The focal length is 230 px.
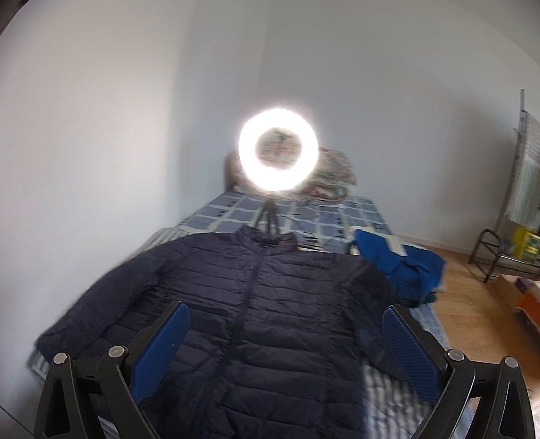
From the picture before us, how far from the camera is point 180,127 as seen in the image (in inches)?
32.59

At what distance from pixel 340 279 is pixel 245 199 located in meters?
0.814

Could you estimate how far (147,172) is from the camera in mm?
706

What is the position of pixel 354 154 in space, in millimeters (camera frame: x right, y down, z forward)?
(664, -522, 1706)

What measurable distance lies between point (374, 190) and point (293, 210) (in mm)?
965

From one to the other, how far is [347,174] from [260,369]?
118.0 cm

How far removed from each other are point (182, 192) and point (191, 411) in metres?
0.877

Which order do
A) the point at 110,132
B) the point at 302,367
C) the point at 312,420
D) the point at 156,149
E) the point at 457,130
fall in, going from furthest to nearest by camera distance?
the point at 457,130 > the point at 156,149 > the point at 110,132 > the point at 302,367 > the point at 312,420

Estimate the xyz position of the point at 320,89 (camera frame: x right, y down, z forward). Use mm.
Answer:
(370, -1010, 1571)

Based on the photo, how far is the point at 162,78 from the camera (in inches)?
24.05

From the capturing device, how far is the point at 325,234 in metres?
0.952

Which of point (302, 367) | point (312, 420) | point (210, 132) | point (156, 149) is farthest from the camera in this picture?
point (210, 132)

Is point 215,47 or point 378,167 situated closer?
point 215,47

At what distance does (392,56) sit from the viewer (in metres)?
1.324

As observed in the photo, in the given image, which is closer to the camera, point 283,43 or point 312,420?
point 312,420

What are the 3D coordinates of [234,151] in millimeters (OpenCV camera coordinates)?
(-240, -457, 1497)

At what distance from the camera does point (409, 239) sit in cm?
182.5

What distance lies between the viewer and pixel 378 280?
530 mm

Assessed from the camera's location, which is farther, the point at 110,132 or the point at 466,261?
the point at 466,261

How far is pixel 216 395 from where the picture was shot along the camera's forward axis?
283 millimetres

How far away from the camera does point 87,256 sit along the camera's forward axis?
0.488 meters

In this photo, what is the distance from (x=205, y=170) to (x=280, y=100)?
3.072 ft

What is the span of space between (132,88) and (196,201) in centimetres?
69.8
